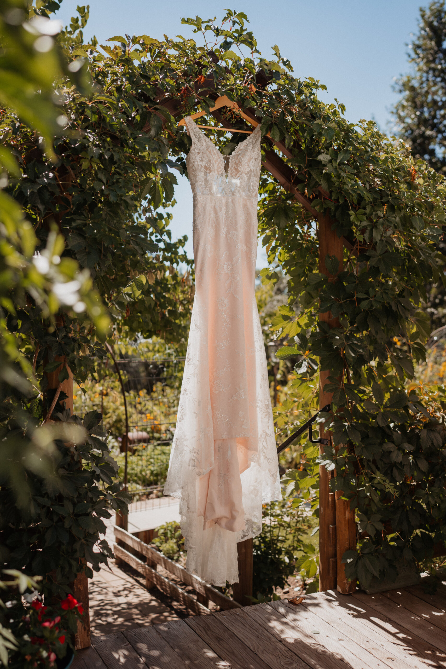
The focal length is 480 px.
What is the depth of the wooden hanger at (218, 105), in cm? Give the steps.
Opposite edges: (178, 123), (260, 124)
Actual size ≈ 33.3 cm
Size in the image = √((260 - 178)² + (124 - 123)²) = 82 px
Depth = focal length × actual size / size in the image = 480 × 33.3 / 82 = 194.9 cm
